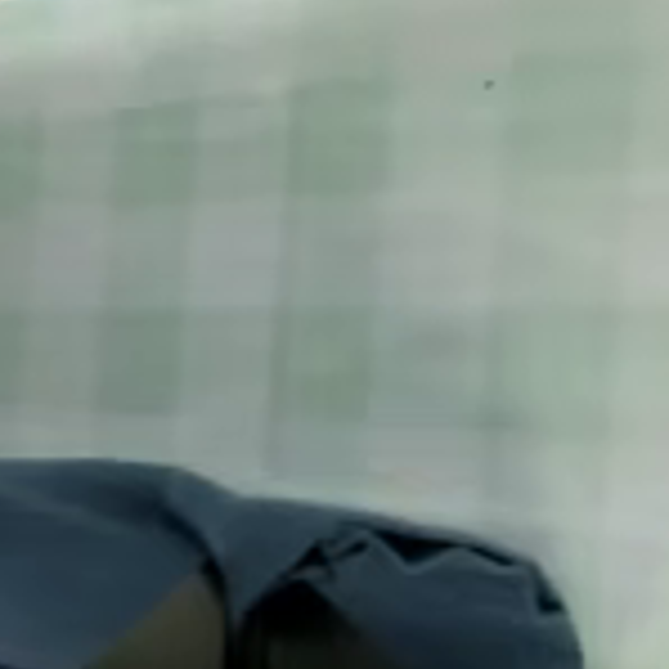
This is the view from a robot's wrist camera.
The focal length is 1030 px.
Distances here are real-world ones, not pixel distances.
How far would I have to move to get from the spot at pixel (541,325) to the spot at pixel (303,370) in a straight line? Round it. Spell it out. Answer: eight centimetres
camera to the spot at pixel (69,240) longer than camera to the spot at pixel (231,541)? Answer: yes
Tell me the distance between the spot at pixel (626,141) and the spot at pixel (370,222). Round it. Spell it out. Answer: eight centimetres
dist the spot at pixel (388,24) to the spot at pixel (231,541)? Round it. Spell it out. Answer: eighteen centimetres
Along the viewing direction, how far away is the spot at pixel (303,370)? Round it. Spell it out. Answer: thirty-six centimetres
